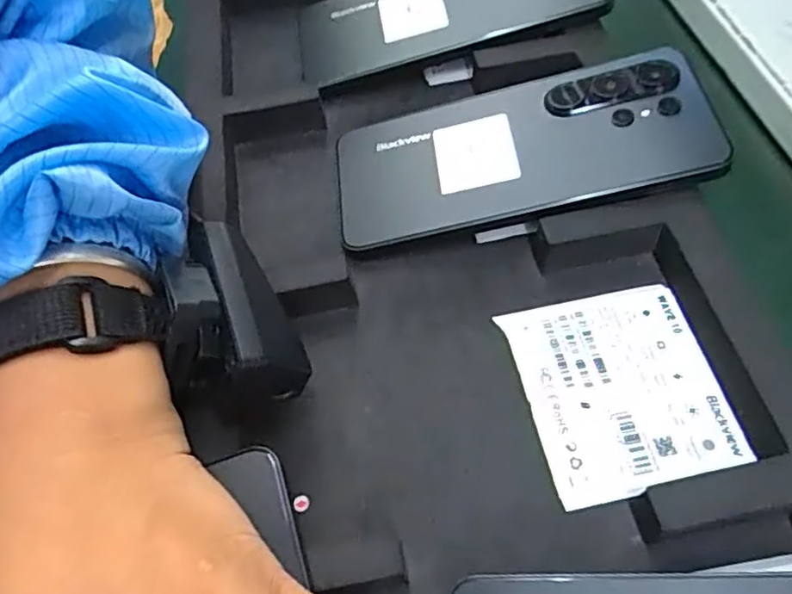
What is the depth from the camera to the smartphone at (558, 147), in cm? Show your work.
Edge pixels: (339, 194), (711, 107)
True span across the view: about 17.6 cm
Apparent span = sqrt((711 - 339)^2 + (194 - 107)^2) = 382 px
Focal length: about 650 px
Distance = focal length * true span / apparent span = 650 * 17.6 / 382 = 29.9 cm
